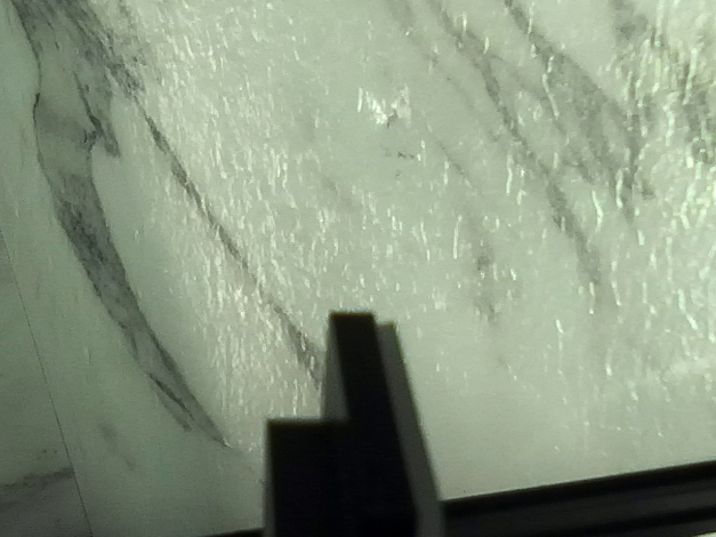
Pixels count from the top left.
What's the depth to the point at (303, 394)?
456 millimetres
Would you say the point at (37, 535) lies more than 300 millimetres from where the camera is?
yes
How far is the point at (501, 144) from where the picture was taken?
427 millimetres
